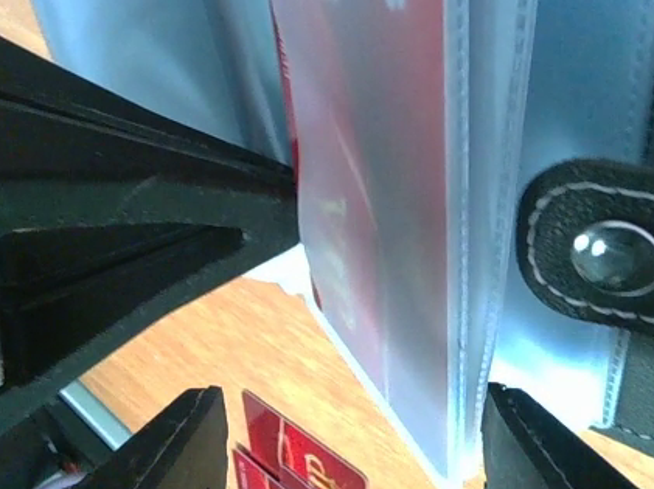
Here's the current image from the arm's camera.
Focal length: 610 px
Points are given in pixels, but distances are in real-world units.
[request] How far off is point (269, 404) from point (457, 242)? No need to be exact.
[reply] 142 mm
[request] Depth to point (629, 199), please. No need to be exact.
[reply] 61 mm
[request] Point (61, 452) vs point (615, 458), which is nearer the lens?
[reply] point (615, 458)
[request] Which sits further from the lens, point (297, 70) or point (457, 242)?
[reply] point (297, 70)
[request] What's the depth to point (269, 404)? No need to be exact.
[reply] 207 mm
